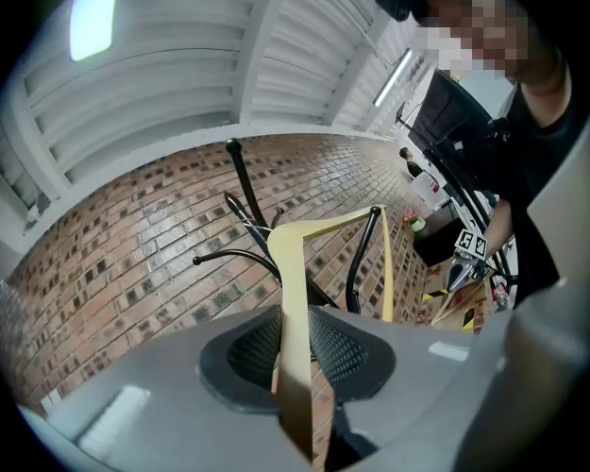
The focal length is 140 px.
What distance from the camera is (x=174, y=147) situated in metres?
0.644

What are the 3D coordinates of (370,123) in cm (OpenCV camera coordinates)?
(177.5, -262.9, 259.2)

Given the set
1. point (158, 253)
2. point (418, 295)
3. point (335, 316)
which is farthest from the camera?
point (418, 295)

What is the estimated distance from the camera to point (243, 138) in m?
0.889

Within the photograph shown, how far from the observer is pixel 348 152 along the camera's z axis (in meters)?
1.419

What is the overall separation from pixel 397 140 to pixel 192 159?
643.2 centimetres

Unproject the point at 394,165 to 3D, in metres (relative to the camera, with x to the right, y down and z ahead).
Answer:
(1.671, -1.181, 1.986)

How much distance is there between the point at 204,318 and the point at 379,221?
1087mm

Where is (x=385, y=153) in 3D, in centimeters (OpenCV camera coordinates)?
(174.3, -158.1, 225.2)

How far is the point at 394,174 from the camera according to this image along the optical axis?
1.700m

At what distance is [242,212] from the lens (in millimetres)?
288

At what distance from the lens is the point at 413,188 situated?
1338 mm

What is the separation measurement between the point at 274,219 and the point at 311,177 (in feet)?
2.061

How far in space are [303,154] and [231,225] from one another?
0.828m

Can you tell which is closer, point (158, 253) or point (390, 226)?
point (158, 253)

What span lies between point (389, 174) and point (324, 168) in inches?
47.71

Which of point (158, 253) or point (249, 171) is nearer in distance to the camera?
point (158, 253)

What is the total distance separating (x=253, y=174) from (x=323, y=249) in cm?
54.4

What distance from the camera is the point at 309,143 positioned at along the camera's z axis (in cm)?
117.7

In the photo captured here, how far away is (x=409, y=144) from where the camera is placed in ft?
12.679

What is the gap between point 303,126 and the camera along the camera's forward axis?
4.536 feet

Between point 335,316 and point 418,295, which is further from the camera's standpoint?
point 418,295

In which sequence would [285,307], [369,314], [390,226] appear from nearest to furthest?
1. [285,307]
2. [369,314]
3. [390,226]
